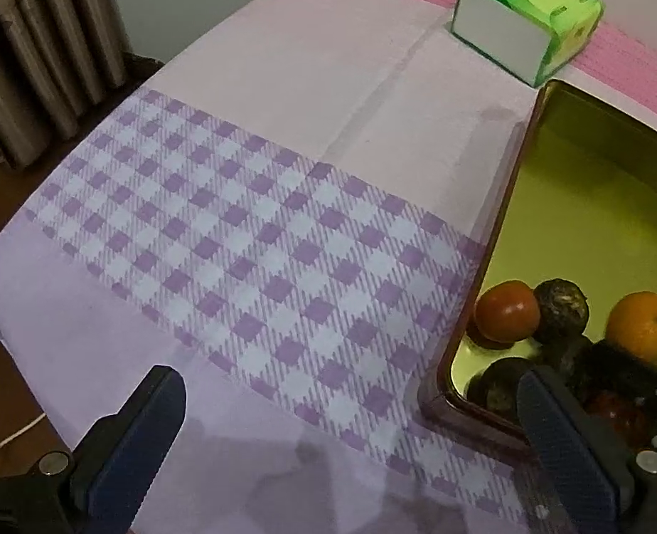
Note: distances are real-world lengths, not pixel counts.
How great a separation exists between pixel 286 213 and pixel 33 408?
77.6cm

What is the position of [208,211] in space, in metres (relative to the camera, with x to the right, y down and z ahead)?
(-0.073, -0.033, 0.259)

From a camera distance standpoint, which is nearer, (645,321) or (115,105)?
(645,321)

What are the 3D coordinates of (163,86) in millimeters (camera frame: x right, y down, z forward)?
(-132, -141, 311)

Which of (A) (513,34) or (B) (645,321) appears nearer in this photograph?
(B) (645,321)

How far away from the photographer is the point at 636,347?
0.163m

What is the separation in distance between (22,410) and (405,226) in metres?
0.849

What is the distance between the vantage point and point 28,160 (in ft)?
2.864

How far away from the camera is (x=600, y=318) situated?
9.04 inches

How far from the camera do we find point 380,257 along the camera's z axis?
24.4 centimetres

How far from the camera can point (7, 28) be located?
0.622 meters

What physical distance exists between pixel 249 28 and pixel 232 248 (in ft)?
0.740

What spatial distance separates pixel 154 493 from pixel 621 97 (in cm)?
48.3

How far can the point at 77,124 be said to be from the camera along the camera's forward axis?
37.94 inches

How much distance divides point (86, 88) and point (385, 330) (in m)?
1.063

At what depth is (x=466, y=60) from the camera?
33.4 centimetres

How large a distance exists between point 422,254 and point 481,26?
22.6 centimetres

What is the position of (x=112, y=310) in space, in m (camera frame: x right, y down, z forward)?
(-0.123, 0.025, 0.228)

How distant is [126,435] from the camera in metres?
0.082

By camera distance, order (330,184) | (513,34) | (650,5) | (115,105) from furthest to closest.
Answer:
(115,105), (650,5), (513,34), (330,184)

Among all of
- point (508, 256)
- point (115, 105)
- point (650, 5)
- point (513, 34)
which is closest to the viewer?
point (508, 256)

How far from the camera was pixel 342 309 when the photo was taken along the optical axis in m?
0.231

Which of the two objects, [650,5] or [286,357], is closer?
[286,357]
